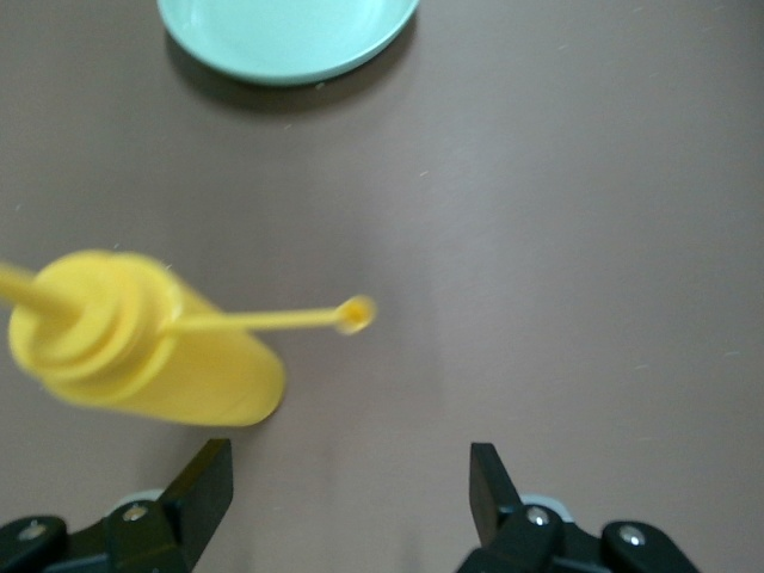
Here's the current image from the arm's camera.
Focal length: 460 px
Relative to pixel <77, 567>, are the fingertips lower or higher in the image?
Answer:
higher
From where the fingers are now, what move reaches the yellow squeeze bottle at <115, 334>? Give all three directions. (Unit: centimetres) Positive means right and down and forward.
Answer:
-6.4, -5.1, -3.0
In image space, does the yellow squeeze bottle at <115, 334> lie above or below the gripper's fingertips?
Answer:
above
